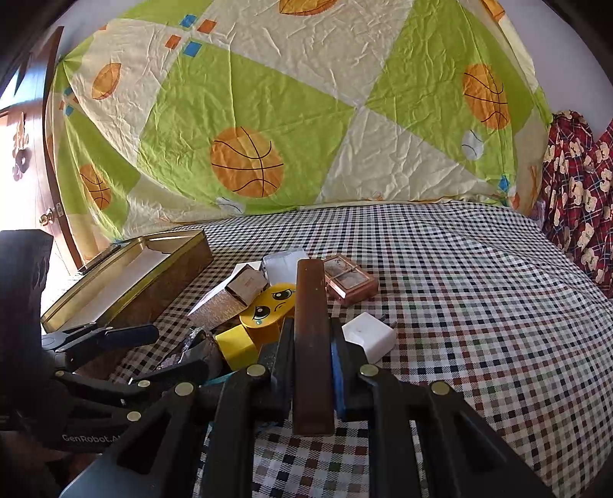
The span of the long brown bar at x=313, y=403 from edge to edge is 1.5 centimetres.
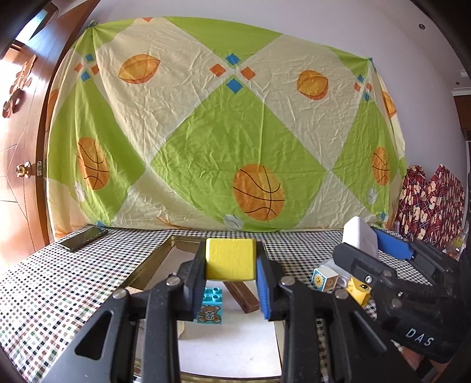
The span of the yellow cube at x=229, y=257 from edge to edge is 2.8 centimetres.
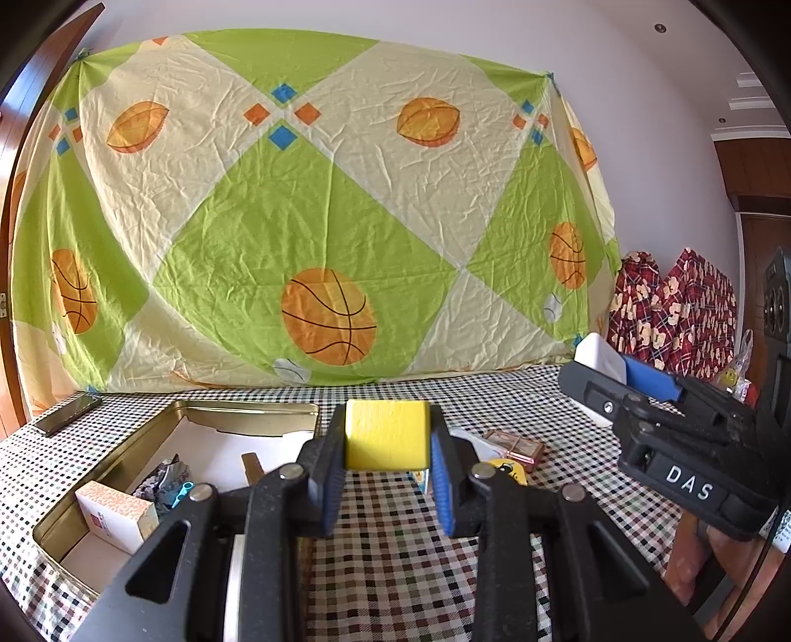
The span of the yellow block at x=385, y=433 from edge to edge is 2.9 centimetres.
